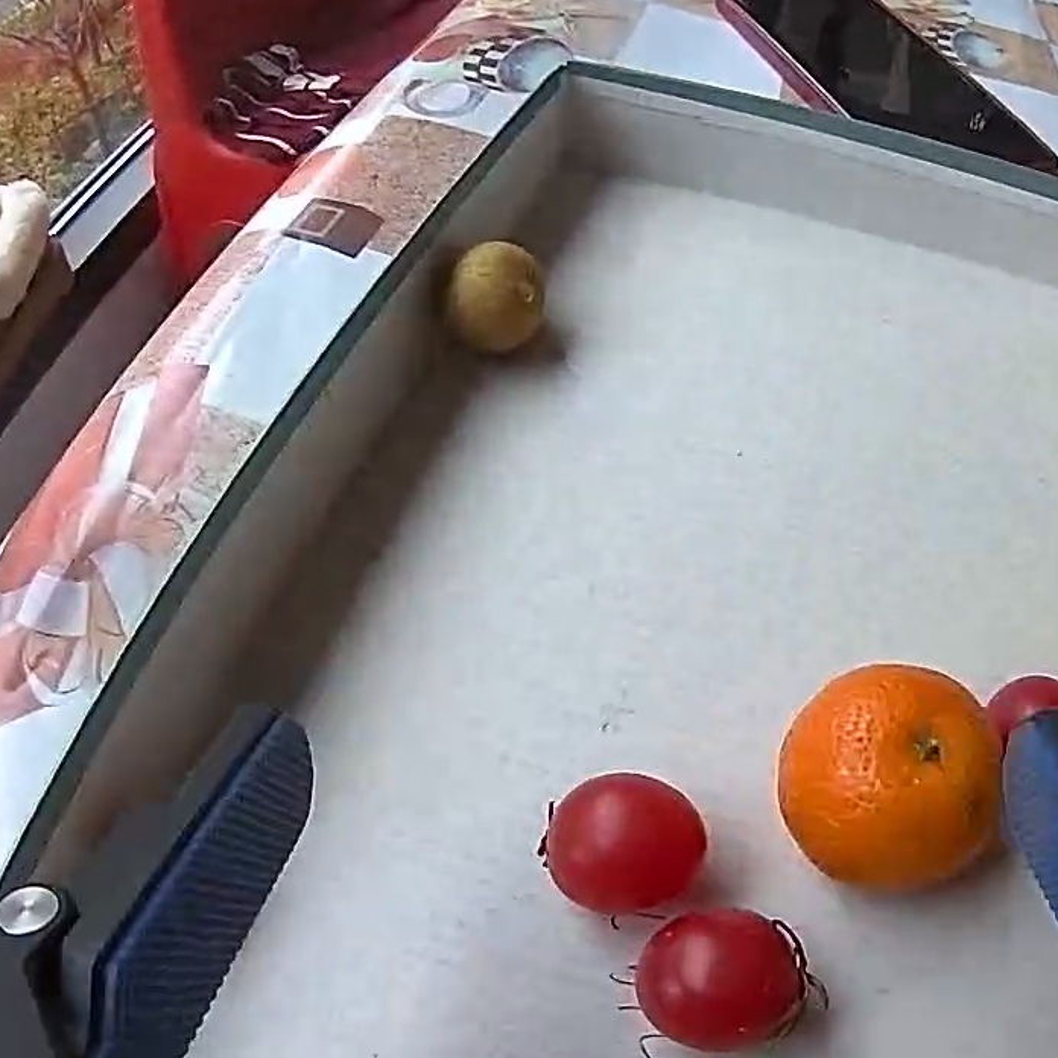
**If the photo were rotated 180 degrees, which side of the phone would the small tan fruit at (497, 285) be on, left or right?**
right

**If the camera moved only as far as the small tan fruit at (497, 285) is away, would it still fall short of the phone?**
yes

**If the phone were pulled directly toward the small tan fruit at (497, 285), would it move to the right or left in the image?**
left

